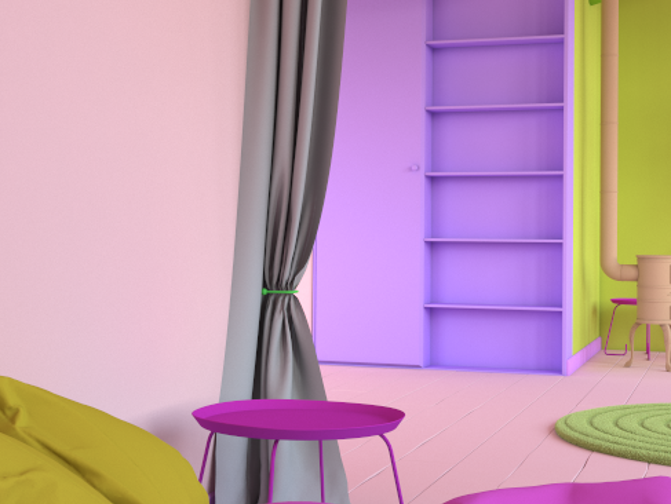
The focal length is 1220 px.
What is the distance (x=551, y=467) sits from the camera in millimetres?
5114

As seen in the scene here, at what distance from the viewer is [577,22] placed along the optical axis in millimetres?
8942

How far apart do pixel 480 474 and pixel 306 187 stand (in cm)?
145

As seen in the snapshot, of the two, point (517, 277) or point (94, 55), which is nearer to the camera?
point (94, 55)

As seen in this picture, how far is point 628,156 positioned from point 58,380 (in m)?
8.14

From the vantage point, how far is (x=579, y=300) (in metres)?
9.15

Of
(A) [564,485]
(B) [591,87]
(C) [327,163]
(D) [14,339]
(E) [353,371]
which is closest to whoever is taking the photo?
(A) [564,485]

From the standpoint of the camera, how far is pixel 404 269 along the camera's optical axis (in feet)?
28.8

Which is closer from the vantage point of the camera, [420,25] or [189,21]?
[189,21]

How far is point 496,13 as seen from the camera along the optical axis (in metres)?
8.82

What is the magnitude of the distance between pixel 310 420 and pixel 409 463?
177cm

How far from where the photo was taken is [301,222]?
429 centimetres

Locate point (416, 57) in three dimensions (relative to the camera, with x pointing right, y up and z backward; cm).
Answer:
(58, 140, -875)

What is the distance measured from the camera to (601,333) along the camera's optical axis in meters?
10.6

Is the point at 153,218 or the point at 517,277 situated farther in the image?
the point at 517,277

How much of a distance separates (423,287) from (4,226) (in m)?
6.13

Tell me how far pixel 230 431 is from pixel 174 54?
3.90 feet

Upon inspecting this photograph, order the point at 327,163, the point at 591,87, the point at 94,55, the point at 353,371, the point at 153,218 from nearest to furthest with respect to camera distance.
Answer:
1. the point at 94,55
2. the point at 153,218
3. the point at 327,163
4. the point at 353,371
5. the point at 591,87

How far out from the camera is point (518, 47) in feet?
28.8

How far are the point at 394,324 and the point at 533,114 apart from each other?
1.79m

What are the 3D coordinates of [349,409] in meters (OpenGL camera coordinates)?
(0.04, -0.47, -3.67)

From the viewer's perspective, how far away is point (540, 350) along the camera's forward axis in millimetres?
8759

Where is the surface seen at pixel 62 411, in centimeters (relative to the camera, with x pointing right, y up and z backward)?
(-52, -31, -234)
